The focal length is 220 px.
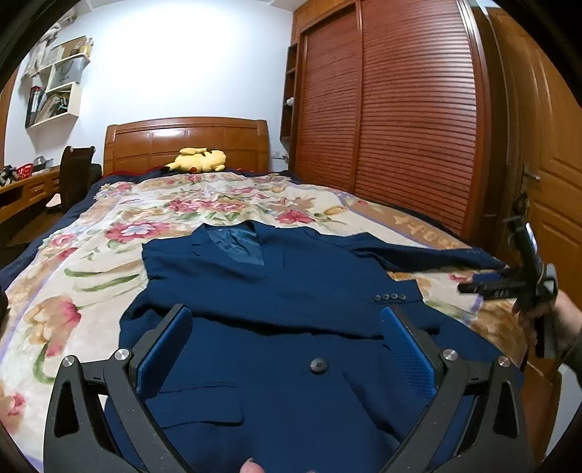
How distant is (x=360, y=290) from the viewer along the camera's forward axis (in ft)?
1.150

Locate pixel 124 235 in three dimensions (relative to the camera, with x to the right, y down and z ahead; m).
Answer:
(-0.456, -0.025, 0.521)

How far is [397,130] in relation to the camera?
0.846 meters

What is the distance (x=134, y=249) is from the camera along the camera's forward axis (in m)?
0.454

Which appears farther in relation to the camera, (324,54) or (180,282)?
(324,54)

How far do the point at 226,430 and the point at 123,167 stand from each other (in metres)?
1.853

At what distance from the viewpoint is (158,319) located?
0.262m

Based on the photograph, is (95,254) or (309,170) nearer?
(95,254)

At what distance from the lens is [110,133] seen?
47.52 inches

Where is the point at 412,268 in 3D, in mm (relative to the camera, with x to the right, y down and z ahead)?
(293, 54, 455)

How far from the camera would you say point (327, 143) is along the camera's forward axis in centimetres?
130.9

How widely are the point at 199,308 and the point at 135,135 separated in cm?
174.9

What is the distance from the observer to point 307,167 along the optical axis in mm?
1551

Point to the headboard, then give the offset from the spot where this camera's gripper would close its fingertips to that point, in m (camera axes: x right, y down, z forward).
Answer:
(186, 140), offset (-0.782, -0.857, 1.388)

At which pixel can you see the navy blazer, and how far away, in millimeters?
(291,291), 338 millimeters

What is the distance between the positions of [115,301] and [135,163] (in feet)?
5.164

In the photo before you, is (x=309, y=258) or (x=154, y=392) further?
(x=309, y=258)

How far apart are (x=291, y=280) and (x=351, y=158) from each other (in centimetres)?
99.7

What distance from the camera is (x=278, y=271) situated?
401 mm
